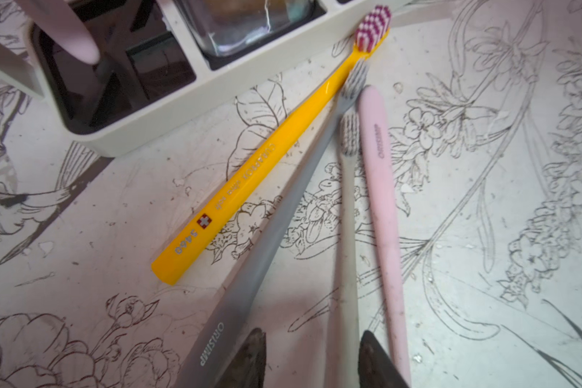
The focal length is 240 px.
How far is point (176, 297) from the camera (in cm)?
12.1
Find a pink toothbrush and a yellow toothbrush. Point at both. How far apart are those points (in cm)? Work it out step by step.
Pink toothbrush: pixel (372, 107), depth ≈ 13.4 cm
Yellow toothbrush: pixel (175, 258), depth ≈ 11.5 cm
Difference in the image plane ≈ 12.2 cm
Depth difference = 13.4 - 11.5 = 1.9 cm
Total distance = √(difference in the image plane² + depth difference²) = √(12.2² + 1.9²) = 12.3 cm
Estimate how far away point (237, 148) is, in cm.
13.7
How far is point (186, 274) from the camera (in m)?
0.123
